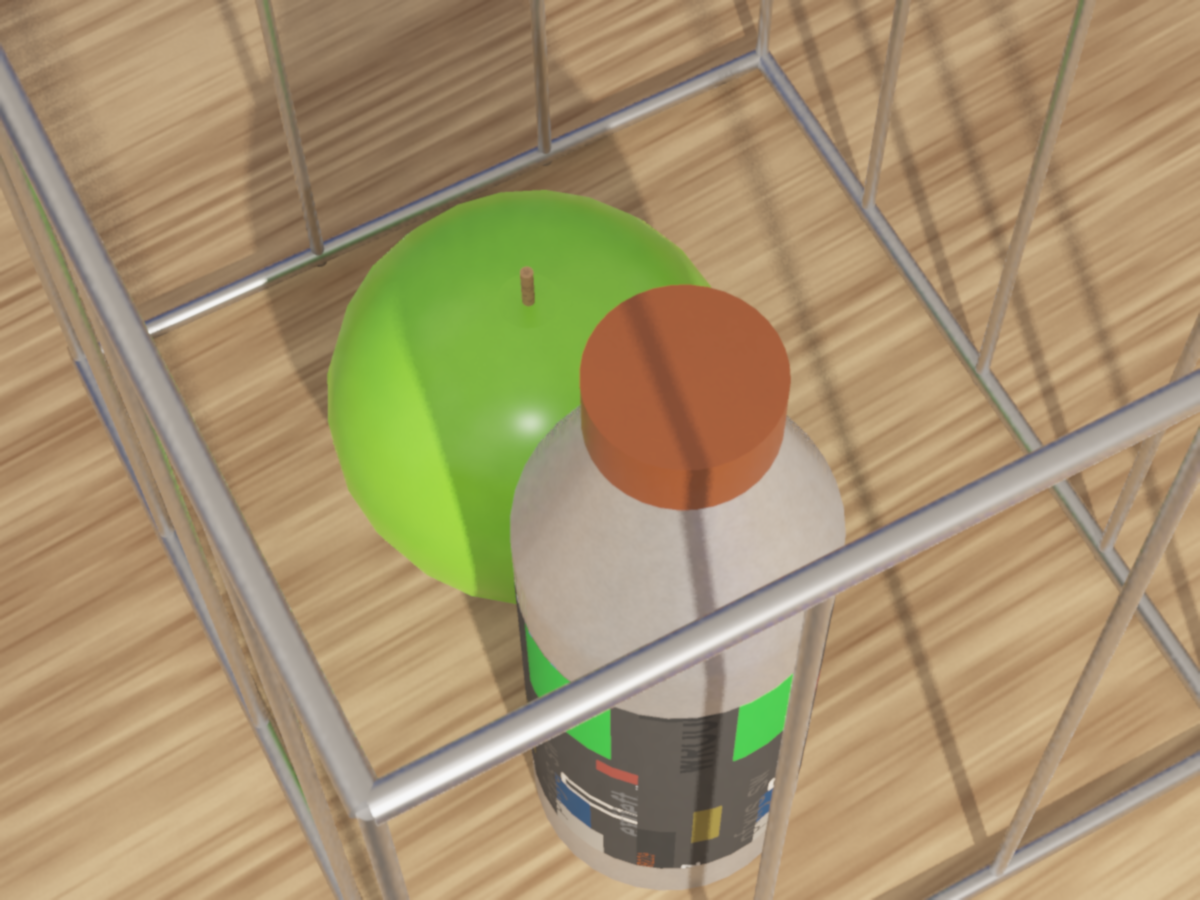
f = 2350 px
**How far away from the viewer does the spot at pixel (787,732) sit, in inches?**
approximately 12.2 in

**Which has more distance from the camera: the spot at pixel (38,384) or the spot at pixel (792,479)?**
the spot at pixel (38,384)

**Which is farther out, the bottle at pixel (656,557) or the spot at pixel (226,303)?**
the spot at pixel (226,303)

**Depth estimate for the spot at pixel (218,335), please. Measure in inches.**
approximately 20.6 in

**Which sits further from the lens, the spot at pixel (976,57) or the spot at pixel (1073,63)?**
the spot at pixel (976,57)

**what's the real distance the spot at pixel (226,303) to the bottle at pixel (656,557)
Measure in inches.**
approximately 8.0 in

